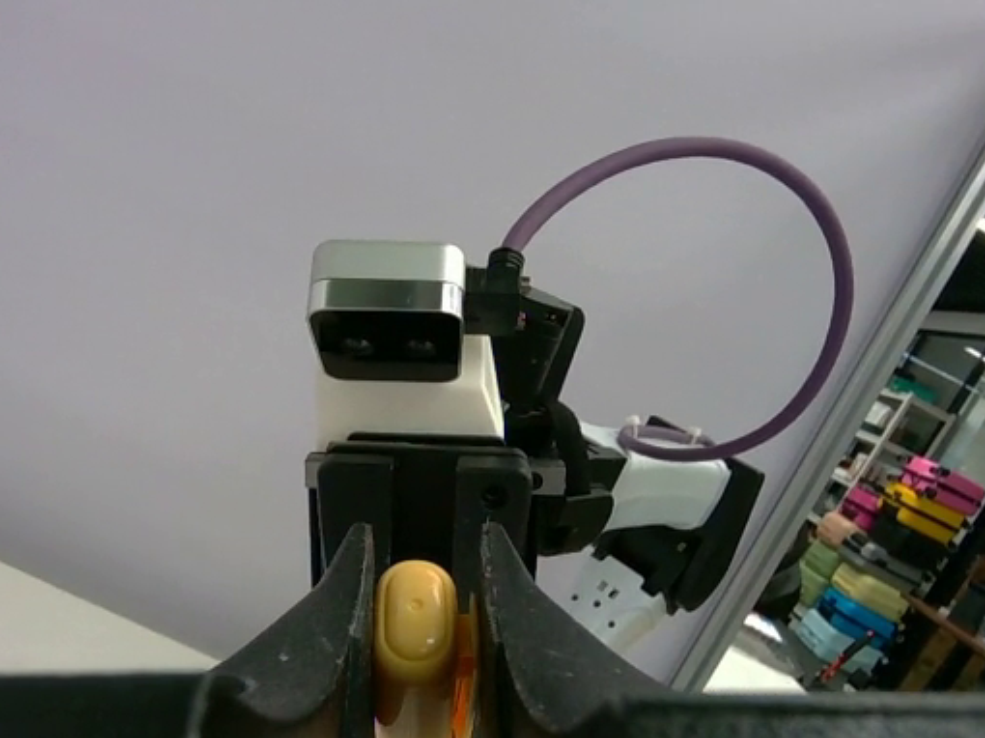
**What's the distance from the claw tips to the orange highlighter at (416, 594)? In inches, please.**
approx. 1.1 in

